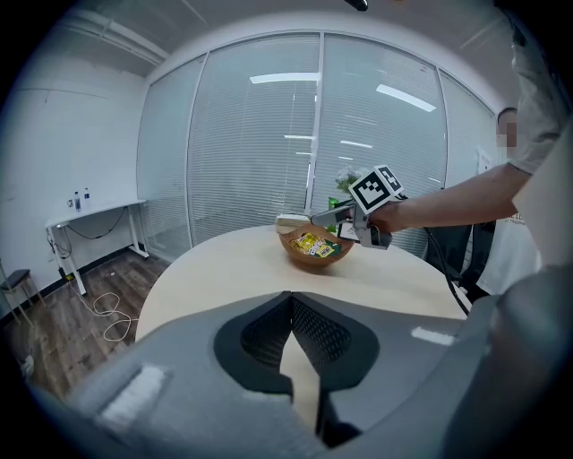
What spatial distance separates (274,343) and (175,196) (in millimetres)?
1528

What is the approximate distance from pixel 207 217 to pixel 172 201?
48.7 centimetres

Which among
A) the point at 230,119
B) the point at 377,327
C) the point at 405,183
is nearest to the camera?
the point at 377,327

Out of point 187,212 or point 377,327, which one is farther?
point 187,212

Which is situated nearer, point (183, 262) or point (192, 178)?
point (183, 262)

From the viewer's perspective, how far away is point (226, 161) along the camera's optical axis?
930 mm

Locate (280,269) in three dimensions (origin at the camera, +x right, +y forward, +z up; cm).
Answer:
(-2.2, 38.7, -12.5)

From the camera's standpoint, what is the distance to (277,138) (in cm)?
83.5

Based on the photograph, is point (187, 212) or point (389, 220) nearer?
point (389, 220)

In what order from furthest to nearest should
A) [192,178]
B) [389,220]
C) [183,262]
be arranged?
[192,178] → [183,262] → [389,220]

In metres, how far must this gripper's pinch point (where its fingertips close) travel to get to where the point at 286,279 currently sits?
0.250

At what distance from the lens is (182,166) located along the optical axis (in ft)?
3.243

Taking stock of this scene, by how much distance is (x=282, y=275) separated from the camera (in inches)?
14.10

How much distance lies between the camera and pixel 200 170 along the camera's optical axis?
3.218 feet

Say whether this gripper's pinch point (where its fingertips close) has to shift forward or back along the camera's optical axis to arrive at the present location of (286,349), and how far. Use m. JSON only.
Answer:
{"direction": "forward", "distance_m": 0.060}

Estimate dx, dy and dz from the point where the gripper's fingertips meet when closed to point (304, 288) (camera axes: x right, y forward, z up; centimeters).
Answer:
(3.3, 20.7, -9.8)

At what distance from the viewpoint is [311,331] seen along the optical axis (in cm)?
7.8

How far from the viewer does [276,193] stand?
0.939 meters

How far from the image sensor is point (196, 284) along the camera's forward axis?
10.82 inches

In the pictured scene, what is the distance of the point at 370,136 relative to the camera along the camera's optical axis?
2.350 ft

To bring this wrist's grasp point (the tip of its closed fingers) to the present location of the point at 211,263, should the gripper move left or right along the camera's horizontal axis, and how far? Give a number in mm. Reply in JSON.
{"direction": "left", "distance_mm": 238}

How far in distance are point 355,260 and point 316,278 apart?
208 millimetres

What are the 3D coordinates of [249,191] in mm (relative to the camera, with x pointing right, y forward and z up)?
(-288, 965, 264)

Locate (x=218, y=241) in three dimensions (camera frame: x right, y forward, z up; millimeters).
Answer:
(-287, 516, -60)

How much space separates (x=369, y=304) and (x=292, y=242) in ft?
0.991

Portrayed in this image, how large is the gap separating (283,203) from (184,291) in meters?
0.797

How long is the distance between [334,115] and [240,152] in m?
0.709
